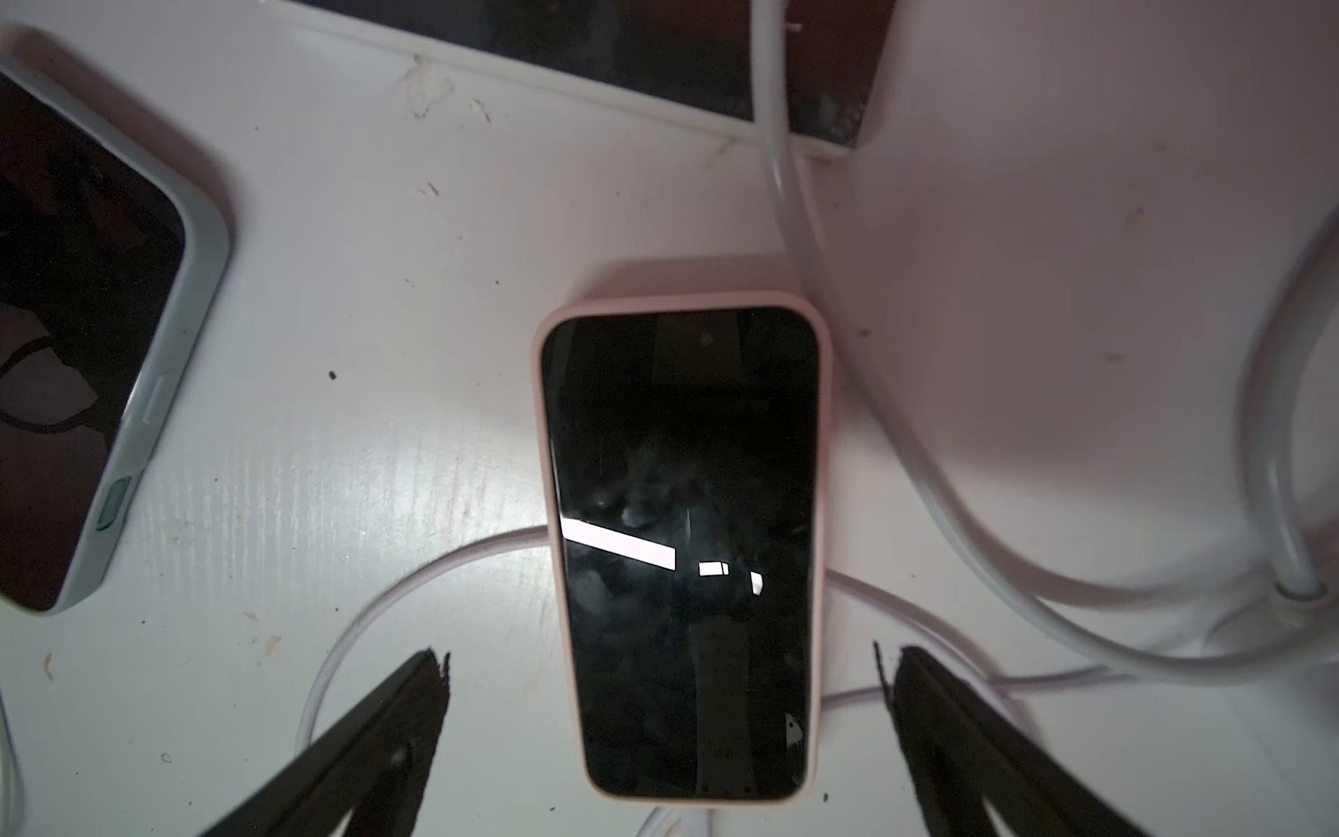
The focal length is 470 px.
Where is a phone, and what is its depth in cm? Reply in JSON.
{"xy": [681, 388], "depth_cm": 12.1}
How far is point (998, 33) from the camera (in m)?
0.111
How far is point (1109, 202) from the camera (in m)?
0.118
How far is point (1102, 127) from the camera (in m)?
0.115
